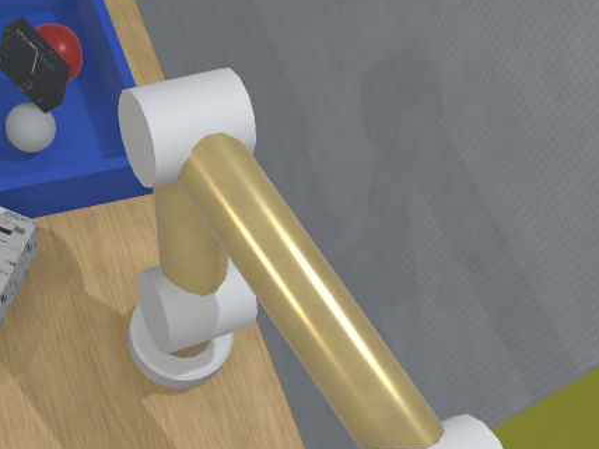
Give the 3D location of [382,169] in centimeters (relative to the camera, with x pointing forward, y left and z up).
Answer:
(120.5, -11.0, 7.2)

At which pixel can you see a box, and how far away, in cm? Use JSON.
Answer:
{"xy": [32, 65], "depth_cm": 96.4}

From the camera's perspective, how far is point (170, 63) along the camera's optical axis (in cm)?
192.3

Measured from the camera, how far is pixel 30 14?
44.46 inches

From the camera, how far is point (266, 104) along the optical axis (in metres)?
1.505

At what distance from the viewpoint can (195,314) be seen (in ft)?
2.734

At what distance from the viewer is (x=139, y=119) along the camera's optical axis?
73.7 cm

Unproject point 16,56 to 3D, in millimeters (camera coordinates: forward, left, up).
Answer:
(943, 303, 180)

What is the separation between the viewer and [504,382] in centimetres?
104.8

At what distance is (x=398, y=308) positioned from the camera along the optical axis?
1238 millimetres

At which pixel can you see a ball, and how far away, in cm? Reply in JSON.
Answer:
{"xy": [30, 127], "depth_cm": 98.5}

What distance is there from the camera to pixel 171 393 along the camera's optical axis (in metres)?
0.944
